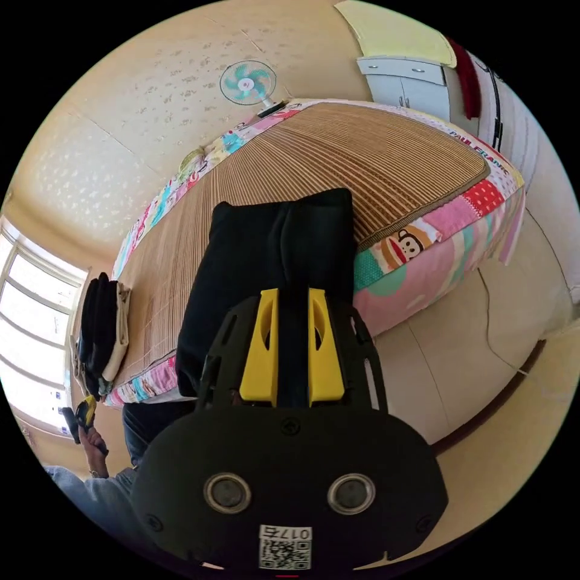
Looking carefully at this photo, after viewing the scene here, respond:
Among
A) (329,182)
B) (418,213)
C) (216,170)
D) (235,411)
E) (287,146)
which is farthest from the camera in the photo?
(216,170)

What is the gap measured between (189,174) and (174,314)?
1.02 m

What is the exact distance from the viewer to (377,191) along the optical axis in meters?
0.21

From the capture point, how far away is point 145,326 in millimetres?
407

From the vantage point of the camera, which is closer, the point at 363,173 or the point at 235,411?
the point at 235,411

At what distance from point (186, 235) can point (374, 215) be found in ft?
1.69

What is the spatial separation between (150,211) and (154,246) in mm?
847

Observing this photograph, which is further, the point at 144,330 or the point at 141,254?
the point at 141,254

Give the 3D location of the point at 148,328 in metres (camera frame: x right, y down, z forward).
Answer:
(-0.421, 0.095, 0.391)

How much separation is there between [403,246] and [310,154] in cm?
32.4

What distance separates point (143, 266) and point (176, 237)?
0.914 feet

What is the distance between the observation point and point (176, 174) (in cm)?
104.1

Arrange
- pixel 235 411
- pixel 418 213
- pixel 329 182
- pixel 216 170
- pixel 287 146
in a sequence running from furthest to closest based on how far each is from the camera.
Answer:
pixel 216 170 > pixel 287 146 > pixel 329 182 > pixel 418 213 > pixel 235 411

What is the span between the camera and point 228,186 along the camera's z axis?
0.44m

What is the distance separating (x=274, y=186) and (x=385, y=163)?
23.2 centimetres

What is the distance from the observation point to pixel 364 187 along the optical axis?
0.22m

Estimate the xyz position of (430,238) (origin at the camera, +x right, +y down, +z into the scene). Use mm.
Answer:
(169, -70, 154)

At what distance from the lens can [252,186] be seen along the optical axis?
1.216ft

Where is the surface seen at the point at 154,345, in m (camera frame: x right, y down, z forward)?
(-0.364, 0.130, 0.355)

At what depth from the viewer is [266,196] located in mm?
325

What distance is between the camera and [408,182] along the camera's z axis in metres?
0.19

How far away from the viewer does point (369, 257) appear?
0.616 ft

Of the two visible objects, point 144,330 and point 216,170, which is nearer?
point 144,330
